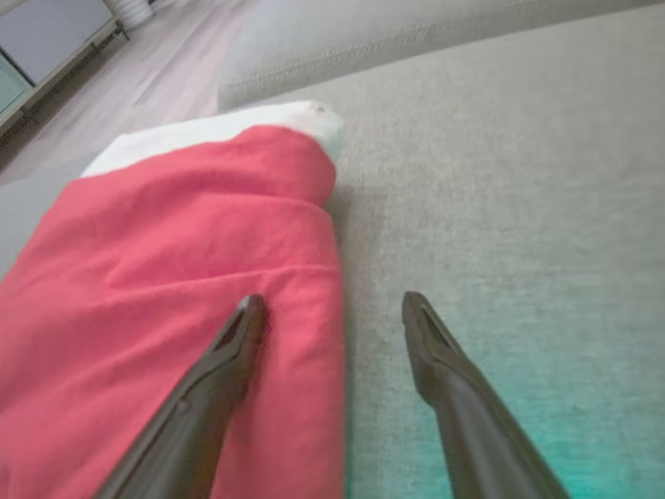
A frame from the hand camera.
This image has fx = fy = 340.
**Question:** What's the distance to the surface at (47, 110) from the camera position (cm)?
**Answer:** 207.7 cm

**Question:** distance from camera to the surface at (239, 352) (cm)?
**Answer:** 8.5 cm

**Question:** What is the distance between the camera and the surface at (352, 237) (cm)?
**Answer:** 14.3 cm

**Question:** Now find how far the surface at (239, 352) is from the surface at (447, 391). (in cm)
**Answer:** 5.1 cm

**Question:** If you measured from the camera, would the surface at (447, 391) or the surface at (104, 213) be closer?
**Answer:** the surface at (447, 391)

